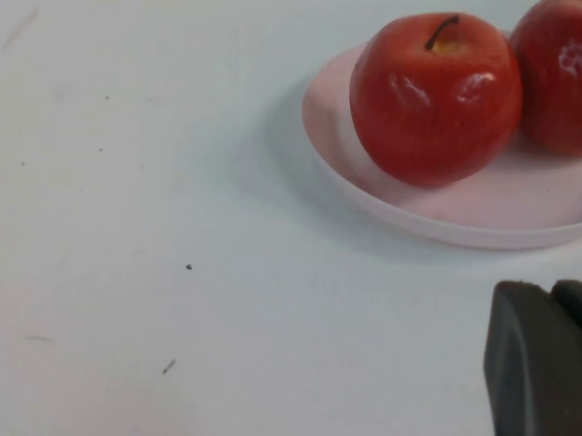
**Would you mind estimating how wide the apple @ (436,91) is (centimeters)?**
7.6 centimeters

